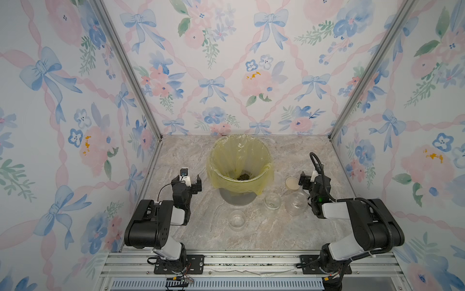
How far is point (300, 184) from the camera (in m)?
0.911
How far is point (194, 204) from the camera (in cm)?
93.3
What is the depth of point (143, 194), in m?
0.987
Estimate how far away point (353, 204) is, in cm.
51.1
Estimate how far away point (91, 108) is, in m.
0.667
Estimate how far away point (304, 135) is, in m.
1.267
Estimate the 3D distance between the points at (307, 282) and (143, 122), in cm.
115.2
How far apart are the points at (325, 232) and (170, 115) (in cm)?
107.2
